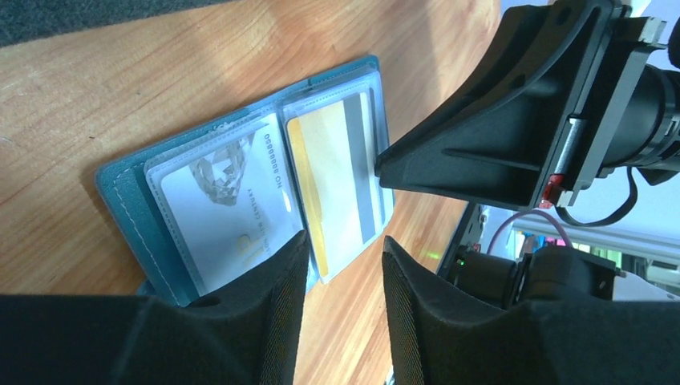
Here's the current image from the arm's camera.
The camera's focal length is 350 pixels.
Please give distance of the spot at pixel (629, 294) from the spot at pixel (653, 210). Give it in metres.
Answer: ~0.359 m
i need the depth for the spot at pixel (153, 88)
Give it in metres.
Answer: ~0.112 m
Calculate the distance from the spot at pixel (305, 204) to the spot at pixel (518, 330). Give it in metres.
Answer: ~0.136 m
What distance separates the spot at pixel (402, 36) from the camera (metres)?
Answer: ~0.236 m
